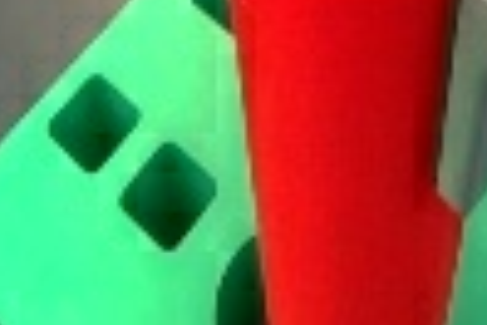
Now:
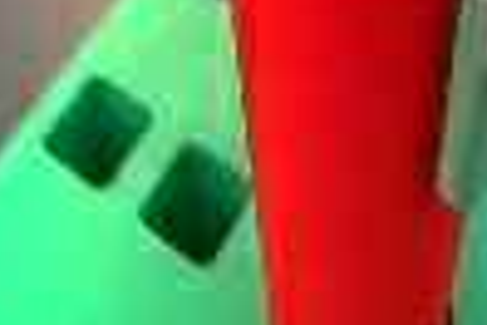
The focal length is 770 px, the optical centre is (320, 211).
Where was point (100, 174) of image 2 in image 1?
[93, 162]
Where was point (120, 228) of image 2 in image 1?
[102, 210]
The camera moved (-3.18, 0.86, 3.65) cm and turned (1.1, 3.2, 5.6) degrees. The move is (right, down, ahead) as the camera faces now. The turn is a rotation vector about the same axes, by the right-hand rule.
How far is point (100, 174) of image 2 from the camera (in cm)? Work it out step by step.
In image 1: (93, 162)
Lens distortion: small, but non-square pixels can throw off triangulation
Estimated depth ~ 27.6 cm
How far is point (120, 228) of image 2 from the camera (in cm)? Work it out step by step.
In image 1: (102, 210)
Lens distortion: small
With the camera's turn undone = (102, 210) rotated by (-1.1, -3.2, -5.6) degrees = (56, 249)
Parallax in x = 56 - 120 = -64 px
Pixels from centre = 56 - 320 = -264 px
Depth = (focal length * move right - pixels from centre * move ahead) / parallax = (770 * (-3.18) - (-264) * 3.65) / (-64) = (-2448.6 - (-963.6)) / (-64) = -1485 / (-64) = 23.2 cm
